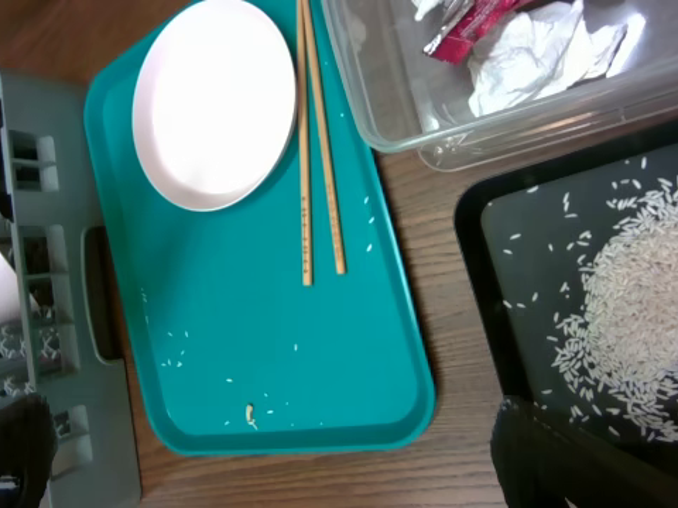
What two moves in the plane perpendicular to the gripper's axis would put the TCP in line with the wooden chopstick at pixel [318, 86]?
Right: 3.6 centimeters / up: 3.9 centimeters

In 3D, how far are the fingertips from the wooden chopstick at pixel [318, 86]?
~32.5 centimeters

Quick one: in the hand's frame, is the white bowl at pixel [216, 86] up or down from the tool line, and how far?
Up: 3.5 centimeters

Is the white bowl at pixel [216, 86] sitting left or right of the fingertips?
Left

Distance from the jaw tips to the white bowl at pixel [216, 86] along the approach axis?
~37.3 centimeters

